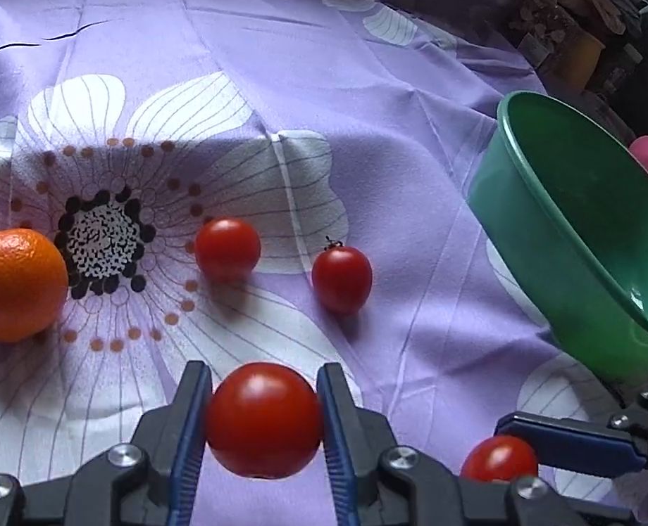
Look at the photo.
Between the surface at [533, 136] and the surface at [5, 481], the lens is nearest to the surface at [5, 481].
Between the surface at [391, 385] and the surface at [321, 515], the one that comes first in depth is the surface at [321, 515].
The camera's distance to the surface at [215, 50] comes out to 29 centimetres.
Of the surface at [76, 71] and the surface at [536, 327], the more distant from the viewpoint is the surface at [76, 71].
